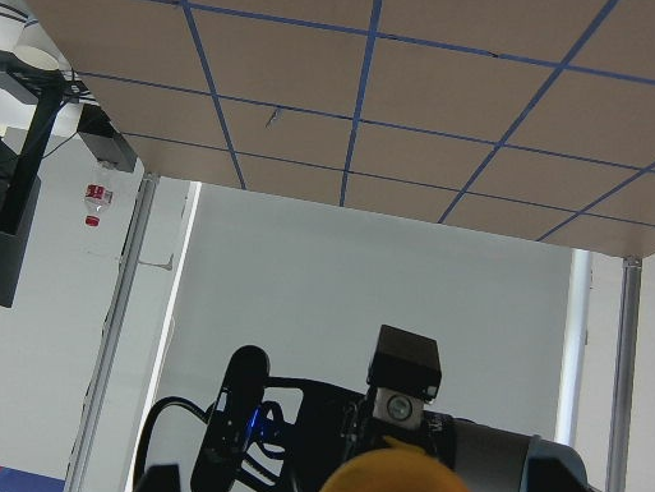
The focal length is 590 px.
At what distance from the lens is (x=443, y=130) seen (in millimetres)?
983

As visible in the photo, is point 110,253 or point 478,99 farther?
point 110,253

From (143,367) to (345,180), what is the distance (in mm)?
1551

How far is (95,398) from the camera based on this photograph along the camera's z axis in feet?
4.162

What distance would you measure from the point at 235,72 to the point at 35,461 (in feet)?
6.770

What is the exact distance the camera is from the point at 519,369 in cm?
244.2

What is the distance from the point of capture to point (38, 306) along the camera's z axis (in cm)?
243.2

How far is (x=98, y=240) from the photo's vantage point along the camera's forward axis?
2493 mm

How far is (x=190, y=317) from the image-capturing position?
2483mm

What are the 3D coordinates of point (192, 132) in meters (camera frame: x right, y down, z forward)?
(-0.265, -0.222, 1.161)

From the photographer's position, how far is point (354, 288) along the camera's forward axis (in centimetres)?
250.3

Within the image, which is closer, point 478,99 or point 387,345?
point 387,345

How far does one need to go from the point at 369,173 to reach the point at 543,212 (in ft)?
1.243

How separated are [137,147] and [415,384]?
1172 millimetres

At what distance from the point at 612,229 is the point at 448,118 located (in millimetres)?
569

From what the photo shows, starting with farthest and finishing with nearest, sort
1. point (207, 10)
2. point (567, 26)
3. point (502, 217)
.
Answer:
point (502, 217) → point (207, 10) → point (567, 26)

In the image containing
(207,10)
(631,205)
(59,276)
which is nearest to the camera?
(207,10)

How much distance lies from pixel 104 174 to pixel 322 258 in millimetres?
1197

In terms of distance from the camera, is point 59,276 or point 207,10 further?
point 59,276

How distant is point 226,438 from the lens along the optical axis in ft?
1.108

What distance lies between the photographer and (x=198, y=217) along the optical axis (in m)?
2.566

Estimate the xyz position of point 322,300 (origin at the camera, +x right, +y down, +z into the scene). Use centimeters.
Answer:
(-2.2, 23.1, 249.2)

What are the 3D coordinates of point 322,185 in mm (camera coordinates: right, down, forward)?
(-12, -134, 1331)
